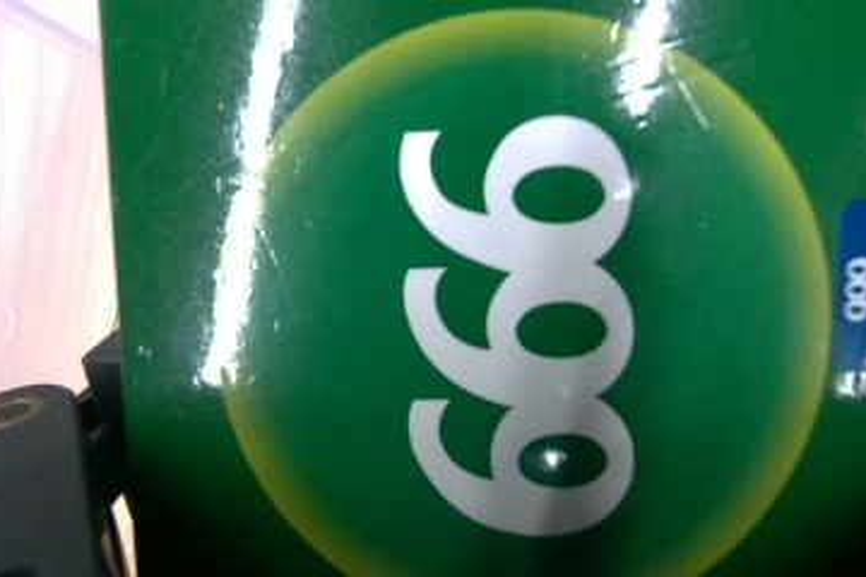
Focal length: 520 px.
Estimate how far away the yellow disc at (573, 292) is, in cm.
6.3
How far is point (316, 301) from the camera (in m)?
0.064
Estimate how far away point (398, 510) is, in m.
0.066
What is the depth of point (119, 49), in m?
0.062
